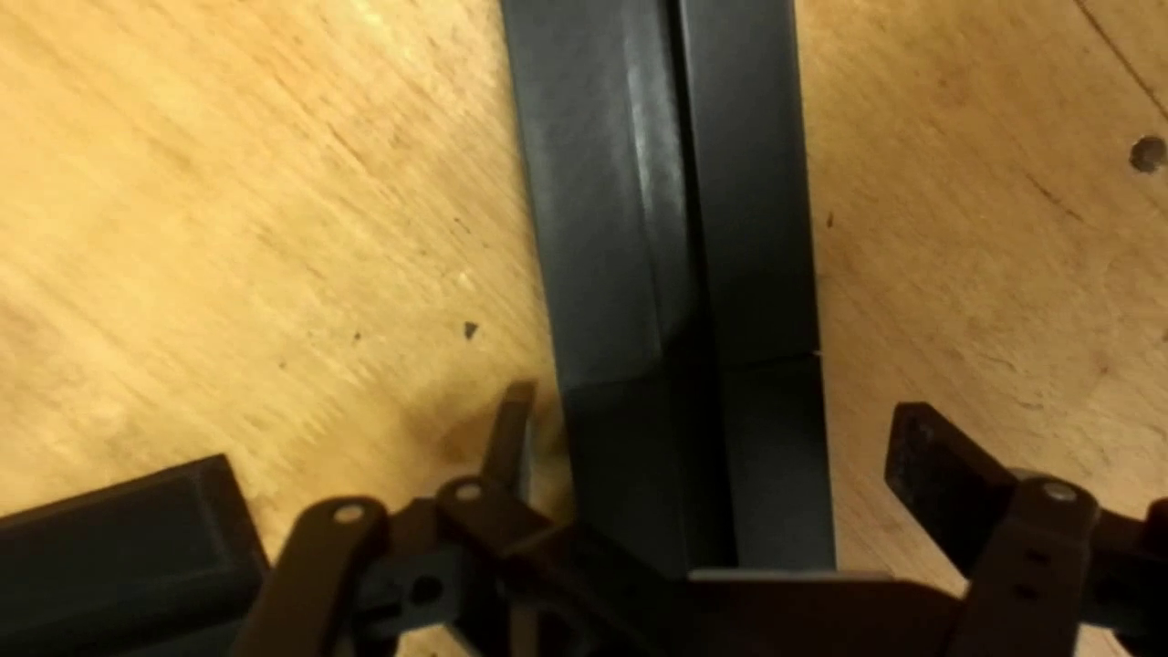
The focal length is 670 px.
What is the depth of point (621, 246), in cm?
15.9
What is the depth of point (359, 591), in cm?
9.6
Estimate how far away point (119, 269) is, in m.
0.16
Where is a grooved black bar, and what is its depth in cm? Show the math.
Position in the image: (740, 48)
Endpoints: (708, 287), (814, 278)
Apparent size = √((814 - 708)² + (287 - 278)²) = 106 px
Physical size ≈ 2.6 cm
Distance from the camera = focal length · physical size / apparent size = 670 · 2.6 / 106 = 16.4 cm
